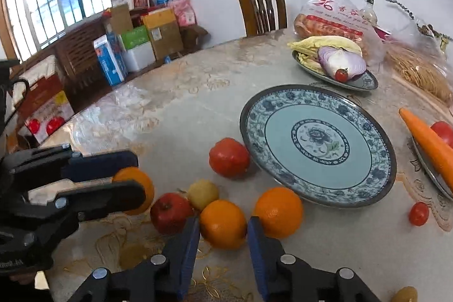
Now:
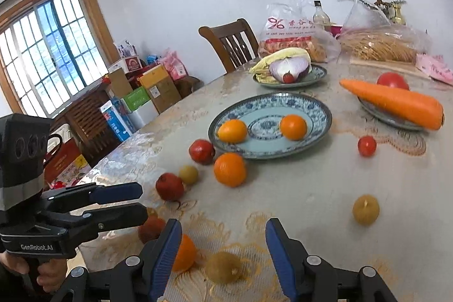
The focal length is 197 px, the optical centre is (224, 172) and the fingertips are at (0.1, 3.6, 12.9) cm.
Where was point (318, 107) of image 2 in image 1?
[376, 133]
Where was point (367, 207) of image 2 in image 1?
out of view
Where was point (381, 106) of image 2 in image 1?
[436, 163]
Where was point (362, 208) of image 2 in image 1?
out of view
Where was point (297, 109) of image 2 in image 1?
[350, 123]
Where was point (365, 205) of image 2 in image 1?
out of view
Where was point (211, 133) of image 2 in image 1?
[243, 128]
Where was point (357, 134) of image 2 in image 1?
[407, 187]
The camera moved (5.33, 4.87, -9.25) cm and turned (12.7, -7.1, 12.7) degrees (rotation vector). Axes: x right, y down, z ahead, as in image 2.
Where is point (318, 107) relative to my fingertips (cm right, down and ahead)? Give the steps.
Same point in image 1: (376, 133)
Lens distortion: too large to triangulate
Depth by eye ≈ 25.8 cm
Right of the camera ≈ 13.9 cm
Down from the camera ≈ -9.6 cm
Offset = (right, down, depth) - fingertips = (13.9, -9.6, 25.8) - (0.1, 3.6, 12.9) = (13.8, -13.2, 12.9) cm
Would closing now pinch that exact spot? no
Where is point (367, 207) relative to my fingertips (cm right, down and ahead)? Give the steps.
Same point in image 1: out of view, so can't triangulate
Depth by eye ≈ 12.2 cm
Right of the camera ≈ 11.1 cm
Down from the camera ≈ 2.8 cm
Offset = (right, down, depth) - fingertips = (11.1, 2.8, 12.2) - (0.1, 3.6, 12.9) = (11.0, -0.8, -0.7) cm
Would closing now pinch that exact spot? no
